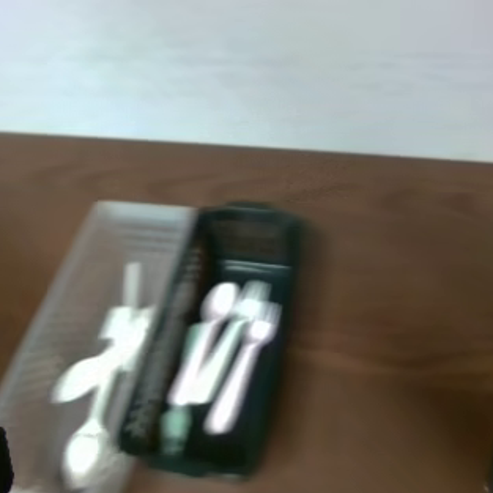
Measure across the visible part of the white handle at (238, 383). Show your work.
Physical size ≈ 10.7 cm
Opposite edges: (213, 433), (258, 345)
Size in the image = √((258 − 213)² + (433 − 345)²) = 99 px
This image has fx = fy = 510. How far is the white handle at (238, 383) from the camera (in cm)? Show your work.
Depth = focal length × physical size / size in the image = 510 × 10.7 / 99 = 55.1 cm
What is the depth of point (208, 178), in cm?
75.5
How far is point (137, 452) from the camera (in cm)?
44.6
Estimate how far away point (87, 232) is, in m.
0.59
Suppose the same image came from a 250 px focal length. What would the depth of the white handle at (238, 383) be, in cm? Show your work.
Depth = focal length × physical size / size in the image = 250 × 10.7 / 99 = 27.0 cm
